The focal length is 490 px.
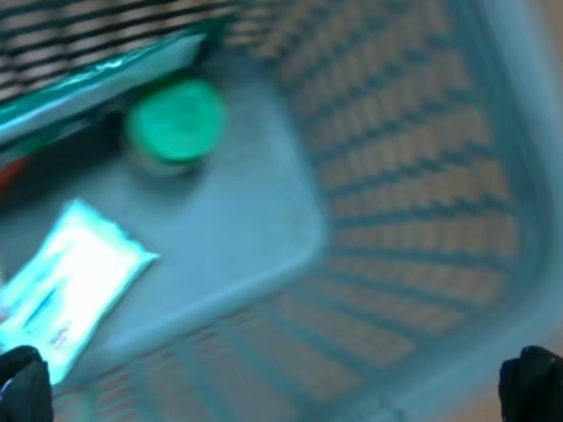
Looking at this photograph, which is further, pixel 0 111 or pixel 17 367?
pixel 0 111

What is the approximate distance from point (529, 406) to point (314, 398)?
6.56 inches

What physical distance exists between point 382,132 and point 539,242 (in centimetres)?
14.1

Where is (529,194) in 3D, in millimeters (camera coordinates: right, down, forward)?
(139, -9, 272)

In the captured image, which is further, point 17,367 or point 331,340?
point 331,340

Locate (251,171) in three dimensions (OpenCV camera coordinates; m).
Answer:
(-0.028, -0.037, 0.457)

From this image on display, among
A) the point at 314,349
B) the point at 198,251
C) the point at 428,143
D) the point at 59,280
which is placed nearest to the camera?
the point at 314,349

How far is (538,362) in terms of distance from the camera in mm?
88

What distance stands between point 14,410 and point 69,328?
315 mm

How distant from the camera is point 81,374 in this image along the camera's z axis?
39.0cm

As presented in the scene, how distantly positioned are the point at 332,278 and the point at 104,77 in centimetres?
24.1

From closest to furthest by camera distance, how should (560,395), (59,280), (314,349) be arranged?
1. (560,395)
2. (314,349)
3. (59,280)

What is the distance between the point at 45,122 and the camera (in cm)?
34.6

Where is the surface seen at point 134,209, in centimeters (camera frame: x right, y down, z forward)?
(-12.7, -0.1, 42.1)

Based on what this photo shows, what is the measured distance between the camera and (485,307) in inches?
10.64

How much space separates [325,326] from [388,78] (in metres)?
0.177

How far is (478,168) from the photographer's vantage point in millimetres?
298

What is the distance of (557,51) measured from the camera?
538 millimetres

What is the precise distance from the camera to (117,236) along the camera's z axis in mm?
393

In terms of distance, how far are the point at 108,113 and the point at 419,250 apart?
272 millimetres

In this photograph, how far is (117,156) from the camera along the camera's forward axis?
0.420 metres

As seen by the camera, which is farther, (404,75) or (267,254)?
(267,254)

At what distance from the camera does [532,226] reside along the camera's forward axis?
27.4cm
